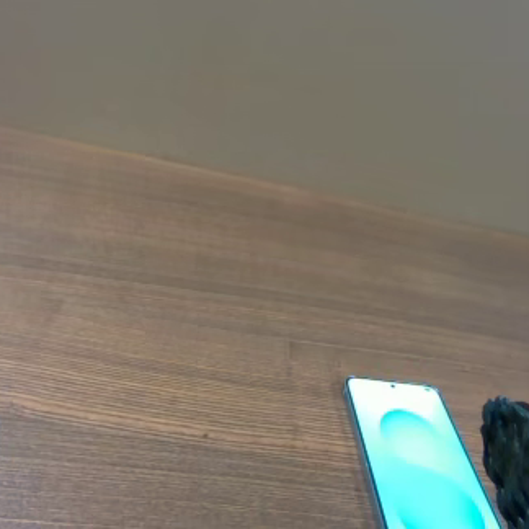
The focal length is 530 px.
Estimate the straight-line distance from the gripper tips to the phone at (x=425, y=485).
I'd put it at 9.8 in.
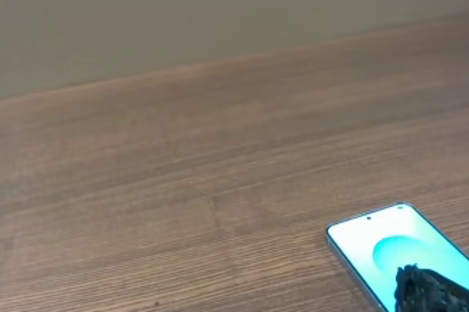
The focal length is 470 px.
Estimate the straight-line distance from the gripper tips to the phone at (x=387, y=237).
I'd put it at 10.2 in.
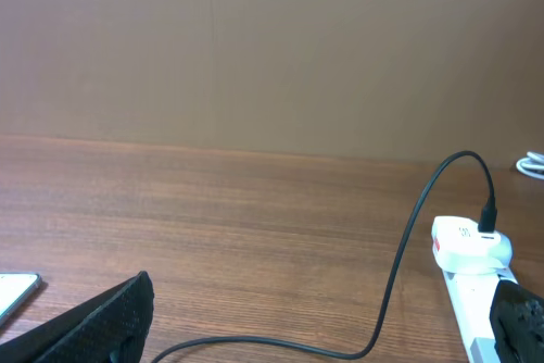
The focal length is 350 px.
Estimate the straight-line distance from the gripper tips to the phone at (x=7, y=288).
I'd put it at 14.6 in.
